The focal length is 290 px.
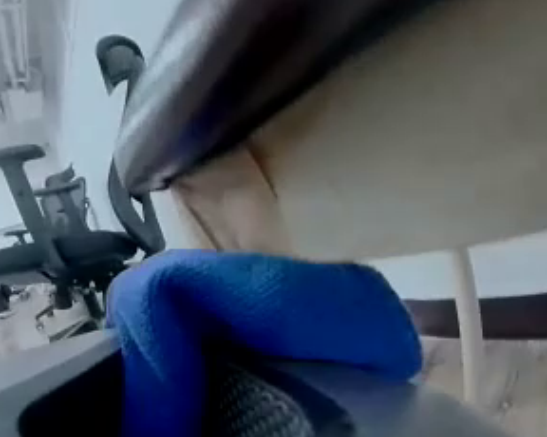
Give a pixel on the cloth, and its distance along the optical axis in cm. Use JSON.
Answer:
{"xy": [230, 325], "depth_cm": 8.6}

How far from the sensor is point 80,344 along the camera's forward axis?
0.241 feet

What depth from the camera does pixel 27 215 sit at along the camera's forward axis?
0.580 m

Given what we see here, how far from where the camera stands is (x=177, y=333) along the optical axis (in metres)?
0.082

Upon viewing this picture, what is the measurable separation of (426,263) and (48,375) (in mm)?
613

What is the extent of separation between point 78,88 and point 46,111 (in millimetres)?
2740

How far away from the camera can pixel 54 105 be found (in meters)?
3.081

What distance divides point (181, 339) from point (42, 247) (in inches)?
30.82

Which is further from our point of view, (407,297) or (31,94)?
(31,94)

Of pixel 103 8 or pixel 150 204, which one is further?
pixel 103 8

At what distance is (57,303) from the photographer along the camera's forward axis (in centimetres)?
80.6

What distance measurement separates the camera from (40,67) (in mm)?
2726

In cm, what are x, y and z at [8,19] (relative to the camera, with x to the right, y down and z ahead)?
(-228.5, -189.0, 151.5)

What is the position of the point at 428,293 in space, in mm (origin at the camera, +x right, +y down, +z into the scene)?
(306, 144, 568)

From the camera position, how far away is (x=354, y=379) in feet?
0.258

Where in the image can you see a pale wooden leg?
[219, 202]

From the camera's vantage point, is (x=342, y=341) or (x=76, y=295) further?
(x=76, y=295)

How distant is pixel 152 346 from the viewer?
0.257 ft

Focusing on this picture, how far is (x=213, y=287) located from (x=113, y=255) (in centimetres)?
77.5
